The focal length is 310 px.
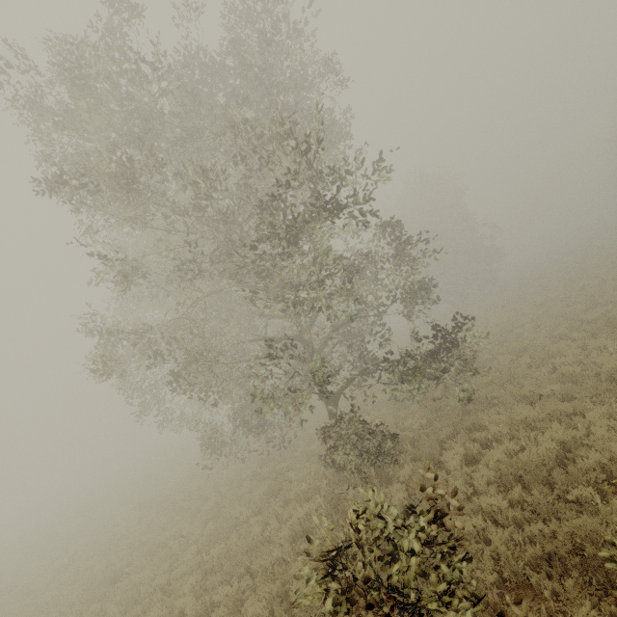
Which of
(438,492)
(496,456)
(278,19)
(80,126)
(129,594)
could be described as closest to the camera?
(438,492)

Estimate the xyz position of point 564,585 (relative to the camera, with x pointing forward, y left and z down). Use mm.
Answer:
(4492, -3727, 4036)

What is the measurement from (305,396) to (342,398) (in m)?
13.9

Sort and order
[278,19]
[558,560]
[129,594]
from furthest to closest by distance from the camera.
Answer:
1. [278,19]
2. [129,594]
3. [558,560]

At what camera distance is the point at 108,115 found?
31.8 ft

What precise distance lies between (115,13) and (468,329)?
49.6 ft

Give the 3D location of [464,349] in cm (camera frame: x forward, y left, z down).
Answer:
(1100, -555, 146)

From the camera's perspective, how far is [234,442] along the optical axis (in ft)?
52.6

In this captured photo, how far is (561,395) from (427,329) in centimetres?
2387

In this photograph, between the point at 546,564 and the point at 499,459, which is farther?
the point at 499,459

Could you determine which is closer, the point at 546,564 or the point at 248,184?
the point at 546,564

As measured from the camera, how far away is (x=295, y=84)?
10.9 m

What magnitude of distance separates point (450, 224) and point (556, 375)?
32356 mm

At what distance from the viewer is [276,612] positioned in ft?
22.0

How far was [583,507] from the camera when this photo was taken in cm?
584

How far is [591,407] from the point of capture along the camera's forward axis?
824cm

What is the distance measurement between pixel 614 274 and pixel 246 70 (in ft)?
77.5

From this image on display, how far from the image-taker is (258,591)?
739 centimetres

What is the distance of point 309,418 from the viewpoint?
789 inches

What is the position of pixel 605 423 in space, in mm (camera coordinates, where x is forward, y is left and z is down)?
(7082, -6828, 2645)

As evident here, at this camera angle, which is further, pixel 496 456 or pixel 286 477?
pixel 286 477

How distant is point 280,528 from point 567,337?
46.2 ft

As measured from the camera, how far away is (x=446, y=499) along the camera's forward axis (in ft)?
13.1
